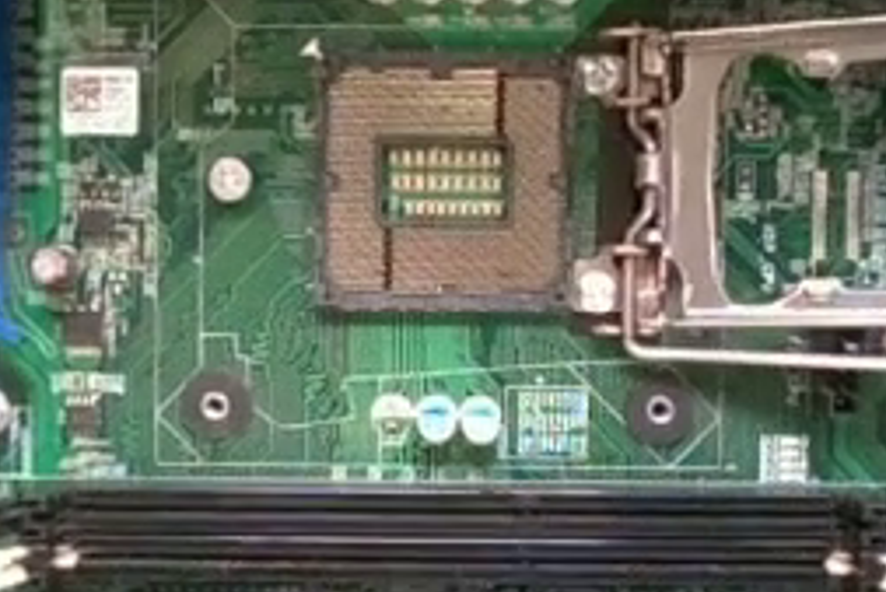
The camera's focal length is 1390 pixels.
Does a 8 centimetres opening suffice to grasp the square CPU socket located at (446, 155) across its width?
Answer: yes
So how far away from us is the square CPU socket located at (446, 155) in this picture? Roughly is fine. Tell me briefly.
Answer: Roughly 23 centimetres from the viewpoint.
